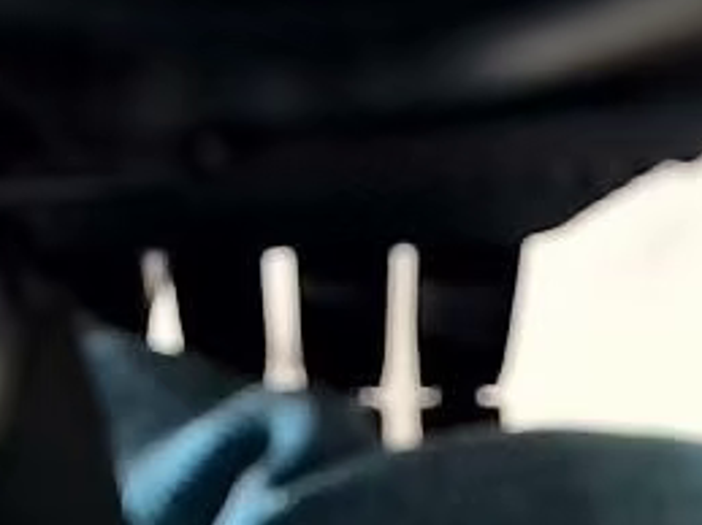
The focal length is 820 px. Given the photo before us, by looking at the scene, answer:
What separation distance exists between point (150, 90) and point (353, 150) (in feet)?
0.054

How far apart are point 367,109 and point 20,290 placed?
3.2 cm

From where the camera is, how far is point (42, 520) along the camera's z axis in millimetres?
69

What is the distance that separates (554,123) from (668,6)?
12 millimetres

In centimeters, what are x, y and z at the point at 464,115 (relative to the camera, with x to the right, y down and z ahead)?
(0.9, -1.1, 6.7)

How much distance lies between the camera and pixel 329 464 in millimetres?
106

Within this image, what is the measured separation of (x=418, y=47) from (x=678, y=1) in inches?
0.70

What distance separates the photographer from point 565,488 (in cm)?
10.4

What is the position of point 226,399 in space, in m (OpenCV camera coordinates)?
(-0.019, 0.021, 0.121)

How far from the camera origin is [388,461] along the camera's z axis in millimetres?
104

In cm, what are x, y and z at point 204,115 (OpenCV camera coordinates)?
(-1.1, -1.1, 6.4)

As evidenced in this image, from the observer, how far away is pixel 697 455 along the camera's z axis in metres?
0.109

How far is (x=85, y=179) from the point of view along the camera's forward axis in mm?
66

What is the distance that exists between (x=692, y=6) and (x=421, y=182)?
24mm

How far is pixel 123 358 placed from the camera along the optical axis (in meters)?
0.122

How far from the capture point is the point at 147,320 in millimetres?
123

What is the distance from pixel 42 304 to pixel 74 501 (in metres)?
0.019

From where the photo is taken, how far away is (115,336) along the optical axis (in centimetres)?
12.1
